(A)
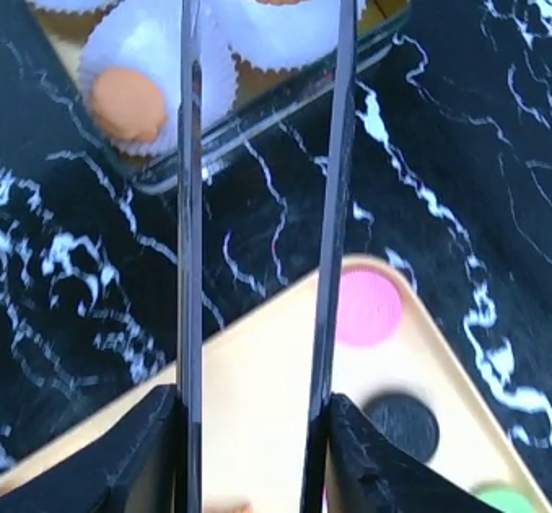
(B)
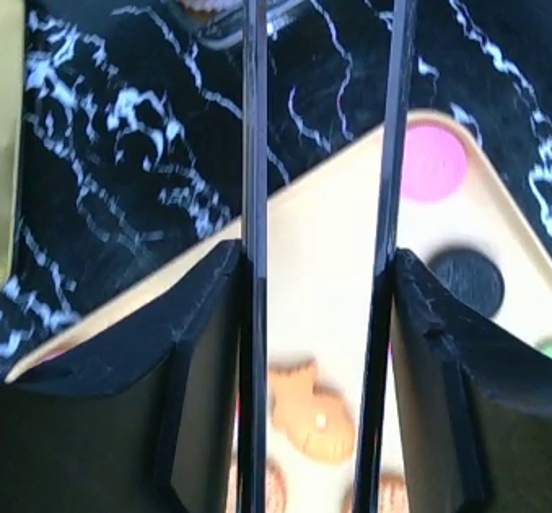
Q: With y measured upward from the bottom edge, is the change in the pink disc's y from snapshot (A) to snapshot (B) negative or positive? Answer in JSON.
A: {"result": "positive"}
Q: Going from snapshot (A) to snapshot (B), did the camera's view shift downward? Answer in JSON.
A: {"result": "yes"}
